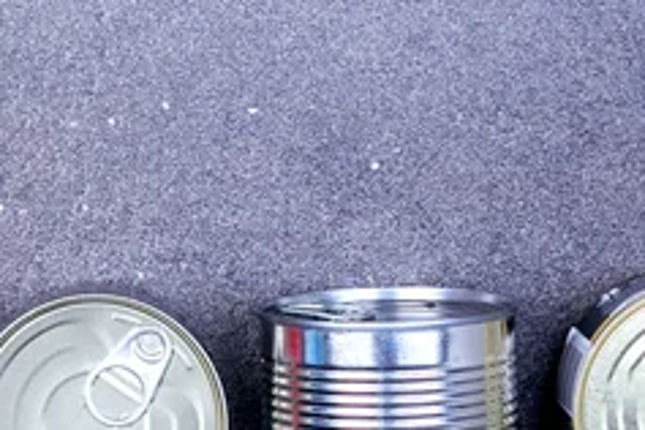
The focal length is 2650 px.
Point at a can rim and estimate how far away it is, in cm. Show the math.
Position in the image: (390, 298)
Edges: (262, 311), (513, 306)
Span in the image = √((513 − 262)² + (311 − 306)²) = 251 px
Real span ≈ 7.8 cm
Distance from the camera = focal length × real span / span in the image = 2650 × 7.8 / 251 = 82.4 cm
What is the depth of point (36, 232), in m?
0.86
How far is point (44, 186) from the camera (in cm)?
86.3
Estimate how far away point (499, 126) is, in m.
0.87
